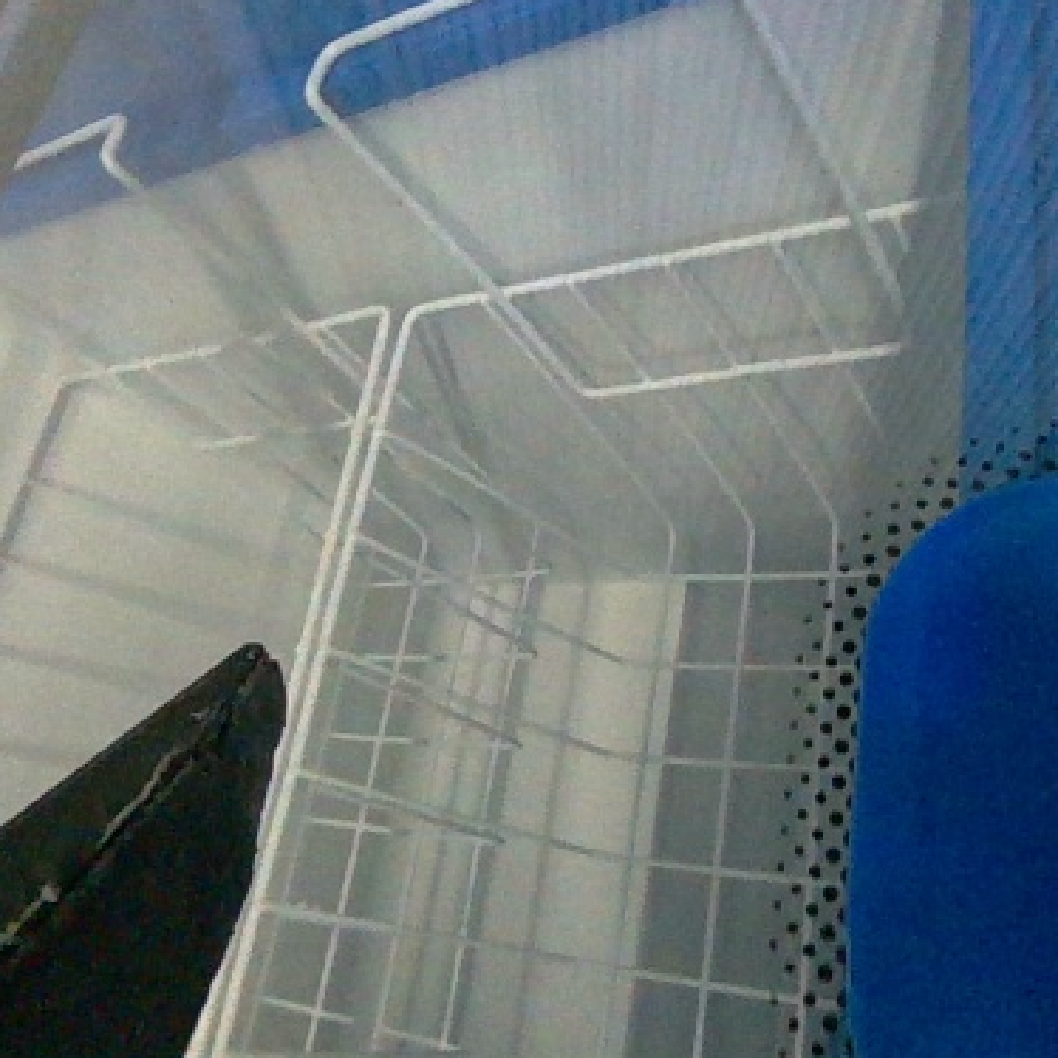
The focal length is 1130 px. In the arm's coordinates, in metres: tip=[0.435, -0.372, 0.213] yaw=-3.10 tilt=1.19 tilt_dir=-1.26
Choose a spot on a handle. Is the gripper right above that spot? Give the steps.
Handle: pixel (1025, 810)
Where the gripper would land: (850, 774)
Offset right in the picture ≈ 0.018 m
Offset up in the picture ≈ -0.007 m
Picture right, in the arm's axes = (cos(yaw), sin(yaw)) = (cos(-3.10), sin(-3.10)) = (-0.999, -0.042)
Picture up, in the arm's axes = (-sin(yaw), cos(yaw)) = (0.042, -0.999)
Move = offset right × picture right + offset up × picture up = 0.018 × (-0.999, -0.042) + (-0.007) × (0.042, -0.999) = (-0.018, 0.006) m
Target = tip + move = (0.435, -0.372) + (-0.018, 0.006) = (0.417, -0.366) m
Length of the move = √((-0.018)² + 0.006²) = 0.019 m
Lined up (within 0.02 m)? 0.019 < 0.02, so yes
